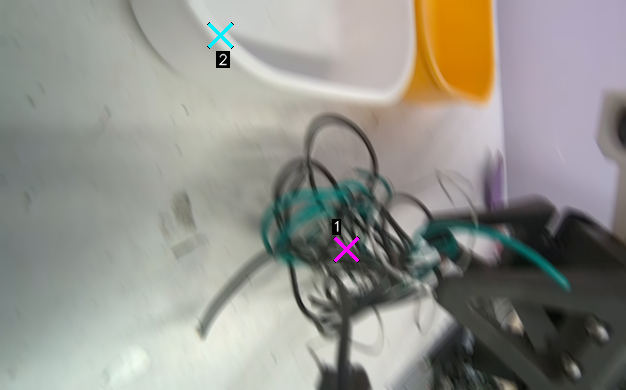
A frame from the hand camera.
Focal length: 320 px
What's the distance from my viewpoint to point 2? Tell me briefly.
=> Around 11.9cm.
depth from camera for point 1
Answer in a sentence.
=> The depth is 17.1cm.
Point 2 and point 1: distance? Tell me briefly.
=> Estimated: 10.7cm.
